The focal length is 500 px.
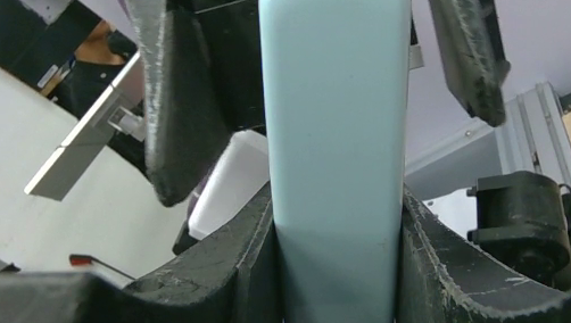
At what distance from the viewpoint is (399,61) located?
8.7 centimetres

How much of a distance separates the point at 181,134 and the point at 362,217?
0.061 metres

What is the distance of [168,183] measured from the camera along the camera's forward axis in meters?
0.129

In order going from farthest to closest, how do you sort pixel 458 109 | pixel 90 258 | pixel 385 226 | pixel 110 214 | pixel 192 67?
pixel 110 214, pixel 90 258, pixel 458 109, pixel 192 67, pixel 385 226

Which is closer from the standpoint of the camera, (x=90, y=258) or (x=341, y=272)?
(x=341, y=272)

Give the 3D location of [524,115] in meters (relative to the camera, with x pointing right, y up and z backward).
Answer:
(0.321, 0.061, -0.627)

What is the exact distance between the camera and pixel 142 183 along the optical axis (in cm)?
297.4

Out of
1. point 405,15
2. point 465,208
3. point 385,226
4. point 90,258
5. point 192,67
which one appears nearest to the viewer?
point 405,15

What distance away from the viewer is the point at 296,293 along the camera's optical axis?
0.115 meters

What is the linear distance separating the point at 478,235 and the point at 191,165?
0.303 meters

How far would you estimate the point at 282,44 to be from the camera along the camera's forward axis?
0.087 metres

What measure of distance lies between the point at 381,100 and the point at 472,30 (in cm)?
4.7

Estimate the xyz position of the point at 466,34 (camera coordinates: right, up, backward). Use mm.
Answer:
(46, 32, -120)

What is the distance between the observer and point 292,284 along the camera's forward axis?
0.373 ft

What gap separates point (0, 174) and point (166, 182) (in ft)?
8.883

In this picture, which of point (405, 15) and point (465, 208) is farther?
point (465, 208)

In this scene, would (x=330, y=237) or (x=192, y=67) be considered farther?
(x=192, y=67)

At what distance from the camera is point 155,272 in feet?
0.274

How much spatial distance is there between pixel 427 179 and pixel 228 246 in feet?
2.192

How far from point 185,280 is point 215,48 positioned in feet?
0.424

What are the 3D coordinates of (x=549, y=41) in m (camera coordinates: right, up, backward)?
(0.335, 0.152, -0.583)

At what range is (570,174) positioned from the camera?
0.524 meters

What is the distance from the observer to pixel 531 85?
638 millimetres
